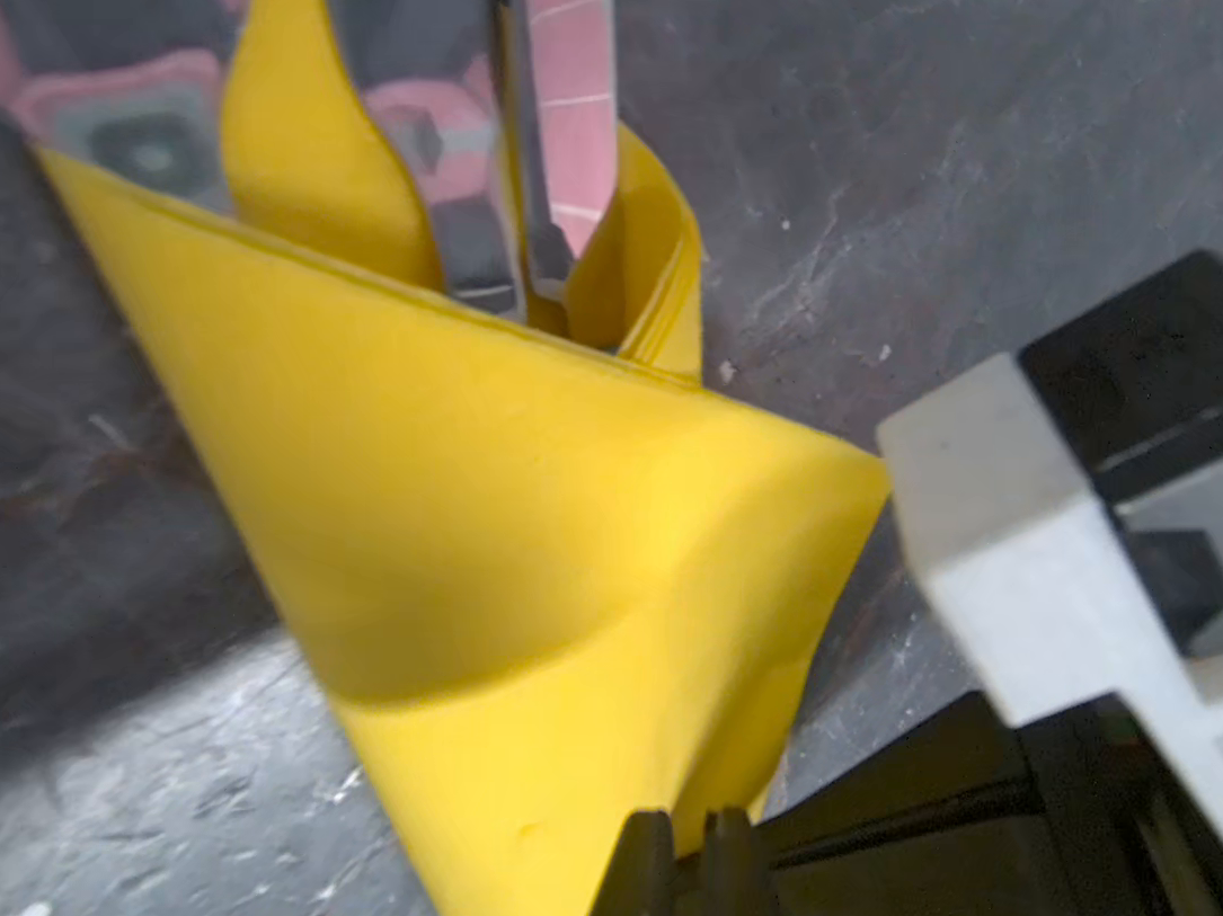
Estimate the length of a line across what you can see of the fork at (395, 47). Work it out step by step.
Physical span ≈ 2.0 cm
Opposite edges: (339, 51), (491, 41)
Span in the image = √((491 - 339)² + (51 - 41)²) = 152 px
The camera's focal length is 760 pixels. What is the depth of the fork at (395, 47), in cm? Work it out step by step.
Depth = focal length × physical span / span in the image = 760 × 2.0 / 152 = 10.0 cm
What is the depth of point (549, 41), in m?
0.11
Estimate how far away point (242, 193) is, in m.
0.10
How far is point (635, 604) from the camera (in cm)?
12.2
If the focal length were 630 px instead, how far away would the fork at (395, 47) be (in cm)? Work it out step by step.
Depth = focal length × physical span / span in the image = 630 × 2.0 / 152 = 8.3 cm
